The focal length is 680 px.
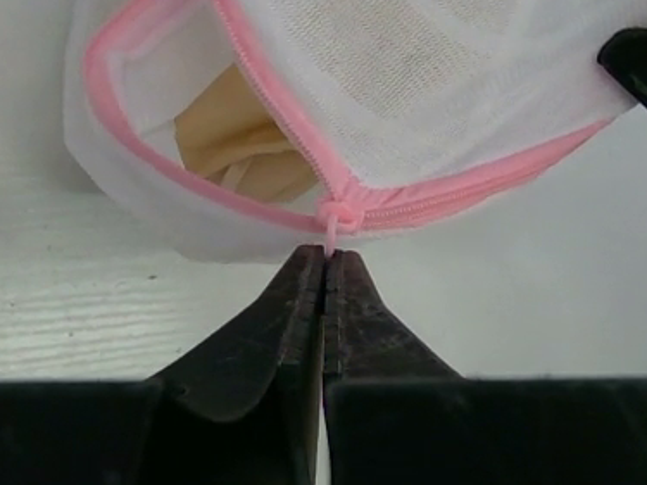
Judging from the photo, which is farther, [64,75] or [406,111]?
[64,75]

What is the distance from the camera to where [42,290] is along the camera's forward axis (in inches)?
10.06

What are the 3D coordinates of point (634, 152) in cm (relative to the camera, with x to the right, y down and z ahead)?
(26.7, -7.7, 56.2)

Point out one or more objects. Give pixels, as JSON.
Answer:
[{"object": "bra", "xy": [235, 135]}]

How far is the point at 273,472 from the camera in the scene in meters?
0.063

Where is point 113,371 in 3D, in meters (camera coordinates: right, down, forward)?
(-0.084, 0.051, 0.279)

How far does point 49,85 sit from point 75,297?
0.263 ft

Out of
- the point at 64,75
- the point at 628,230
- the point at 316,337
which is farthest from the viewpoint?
the point at 628,230

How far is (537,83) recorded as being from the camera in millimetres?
175

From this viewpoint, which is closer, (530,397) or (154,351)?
(530,397)

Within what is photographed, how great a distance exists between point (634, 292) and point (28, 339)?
1.675 ft

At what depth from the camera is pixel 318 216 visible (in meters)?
0.153

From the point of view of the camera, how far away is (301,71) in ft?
0.502

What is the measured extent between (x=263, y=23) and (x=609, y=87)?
0.103 m

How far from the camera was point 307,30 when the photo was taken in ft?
0.498

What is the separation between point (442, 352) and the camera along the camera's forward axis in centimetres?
41.9

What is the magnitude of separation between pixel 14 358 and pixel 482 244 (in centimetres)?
28.3

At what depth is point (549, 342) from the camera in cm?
50.3
